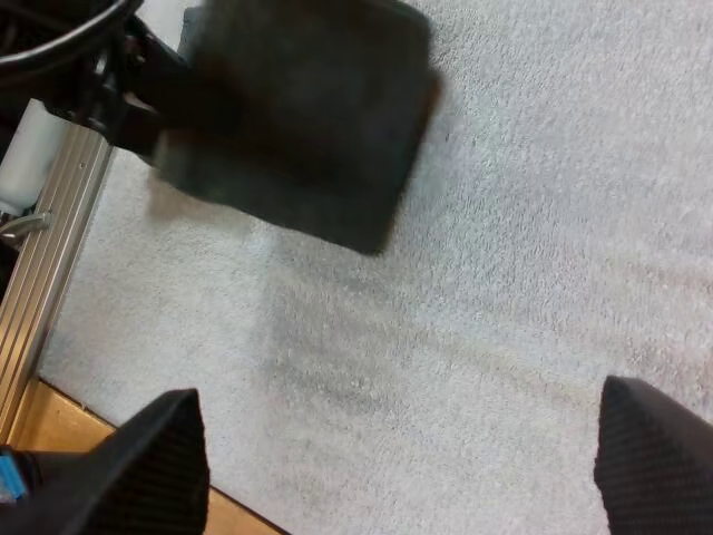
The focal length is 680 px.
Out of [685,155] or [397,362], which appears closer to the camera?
[685,155]

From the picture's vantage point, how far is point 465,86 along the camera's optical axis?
1.450ft

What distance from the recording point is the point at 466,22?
0.45 metres

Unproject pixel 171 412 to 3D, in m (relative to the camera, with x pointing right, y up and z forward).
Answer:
(-0.028, -0.019, 0.097)

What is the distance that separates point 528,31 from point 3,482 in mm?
438

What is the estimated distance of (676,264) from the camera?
0.34 meters

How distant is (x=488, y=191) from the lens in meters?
0.41

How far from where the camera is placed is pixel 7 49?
28.9cm

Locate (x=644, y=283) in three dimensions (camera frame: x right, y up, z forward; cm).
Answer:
(14.3, -0.3, 35.0)

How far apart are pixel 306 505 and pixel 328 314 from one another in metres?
0.12

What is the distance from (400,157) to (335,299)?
0.341ft

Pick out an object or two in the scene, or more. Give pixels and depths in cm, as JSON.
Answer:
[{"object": "towel", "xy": [295, 123], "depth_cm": 41.5}, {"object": "rail", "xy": [44, 245], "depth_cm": 65.8}]

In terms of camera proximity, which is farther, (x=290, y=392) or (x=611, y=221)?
(x=290, y=392)

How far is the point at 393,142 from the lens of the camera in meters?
0.44

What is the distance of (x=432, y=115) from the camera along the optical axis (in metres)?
0.45

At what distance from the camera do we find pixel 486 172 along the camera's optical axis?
418 mm

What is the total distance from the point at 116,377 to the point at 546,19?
42.6cm

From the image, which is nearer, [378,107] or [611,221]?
[611,221]
